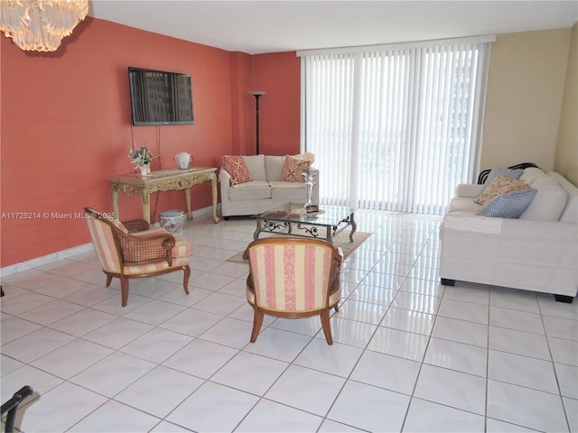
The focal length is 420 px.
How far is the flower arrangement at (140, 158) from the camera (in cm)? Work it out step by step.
Edge pixels: (130, 160), (151, 153)
Real span ~ 27.5 cm
Apparent span = sqrt((151 - 130)**2 + (160 - 153)**2) = 22 px
Depth = focal length * real span / apparent span = 420 * 27.5 / 22 = 525.0 cm
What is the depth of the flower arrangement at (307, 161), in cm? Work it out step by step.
Edge pixels: (308, 151), (308, 171)
Real span ~ 27.9 cm
Apparent span = 171 - 151 = 20 px
Depth = focal length * real span / apparent span = 420 * 27.9 / 20 = 585.9 cm
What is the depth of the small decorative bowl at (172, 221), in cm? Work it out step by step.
Edge pixels: (158, 221), (185, 221)
Real span ~ 33.8 cm
Apparent span = 185 - 158 = 27 px
Depth = focal length * real span / apparent span = 420 * 33.8 / 27 = 525.8 cm
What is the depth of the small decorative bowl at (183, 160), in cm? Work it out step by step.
Edge pixels: (183, 152), (183, 169)
Real span ~ 24.3 cm
Apparent span = 169 - 152 = 17 px
Depth = focal length * real span / apparent span = 420 * 24.3 / 17 = 600.4 cm
